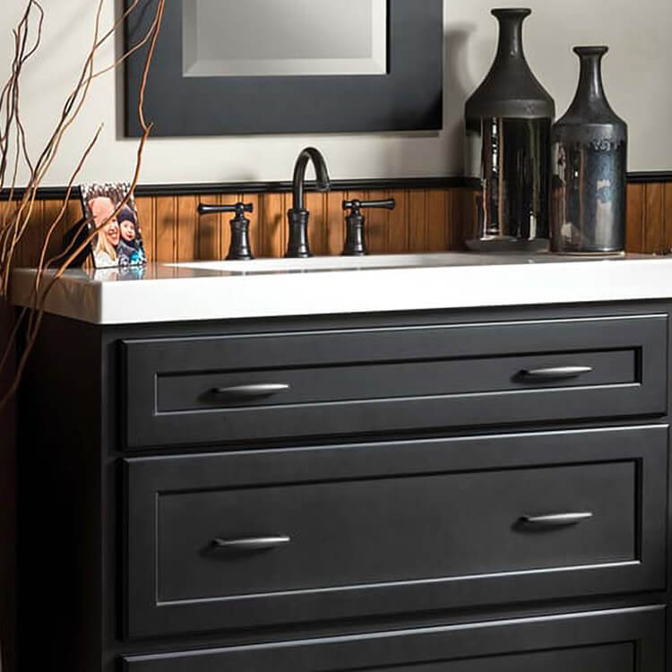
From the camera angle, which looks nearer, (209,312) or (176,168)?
(209,312)

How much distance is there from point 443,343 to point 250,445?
0.37m

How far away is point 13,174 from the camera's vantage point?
4.03 meters

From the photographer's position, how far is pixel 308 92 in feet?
14.1

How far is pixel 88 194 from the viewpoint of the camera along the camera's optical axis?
3950 millimetres

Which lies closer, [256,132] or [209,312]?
[209,312]

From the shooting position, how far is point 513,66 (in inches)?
170

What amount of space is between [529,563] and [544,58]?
120 cm

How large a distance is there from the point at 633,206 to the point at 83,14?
1.28m

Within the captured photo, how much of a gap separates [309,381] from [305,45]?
0.94 metres

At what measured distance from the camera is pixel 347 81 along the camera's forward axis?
170 inches

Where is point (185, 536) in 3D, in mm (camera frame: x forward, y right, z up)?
(3512, -236, -315)

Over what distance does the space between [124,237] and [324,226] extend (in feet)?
1.88

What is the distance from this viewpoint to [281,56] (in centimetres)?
424

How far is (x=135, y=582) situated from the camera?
3481mm

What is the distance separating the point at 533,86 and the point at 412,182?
31 centimetres

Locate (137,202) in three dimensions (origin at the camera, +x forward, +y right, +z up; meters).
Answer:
(4.16, -0.37, 0.25)

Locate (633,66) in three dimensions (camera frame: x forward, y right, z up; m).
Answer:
(4.63, 0.62, 0.56)

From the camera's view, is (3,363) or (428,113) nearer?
(3,363)

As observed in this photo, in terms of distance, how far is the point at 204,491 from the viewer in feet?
11.6

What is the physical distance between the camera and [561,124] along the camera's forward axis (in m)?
4.16
